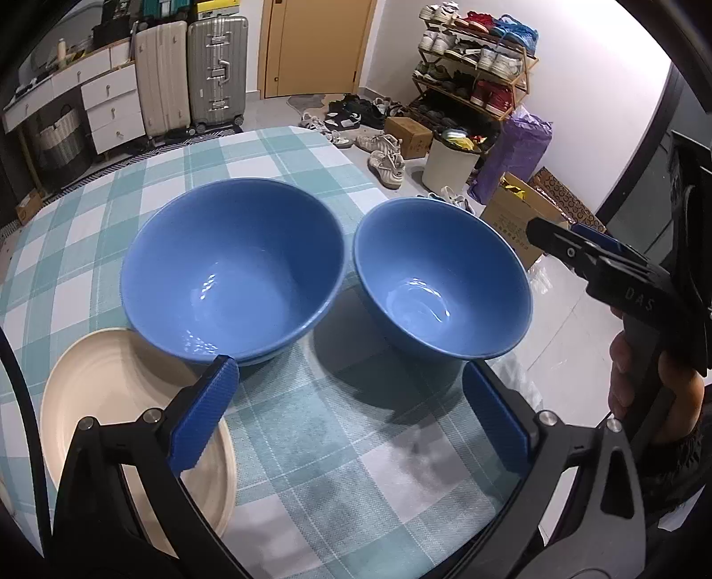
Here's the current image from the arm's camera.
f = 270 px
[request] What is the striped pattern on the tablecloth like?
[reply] It's checked, not striped.
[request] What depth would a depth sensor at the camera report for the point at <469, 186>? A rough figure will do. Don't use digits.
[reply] Five feet.
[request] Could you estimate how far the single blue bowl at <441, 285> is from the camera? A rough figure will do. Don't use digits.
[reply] One foot.
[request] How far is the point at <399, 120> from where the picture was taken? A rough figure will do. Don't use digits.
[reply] Five feet.
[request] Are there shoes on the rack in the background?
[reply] Yes, there are several pairs of shoes on the rack.
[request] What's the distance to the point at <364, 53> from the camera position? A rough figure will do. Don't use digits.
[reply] Six feet.
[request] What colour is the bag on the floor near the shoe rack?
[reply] The bag is purple.
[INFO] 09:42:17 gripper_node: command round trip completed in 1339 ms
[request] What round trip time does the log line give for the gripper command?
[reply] The log gives a round trip time of 1339 ms.
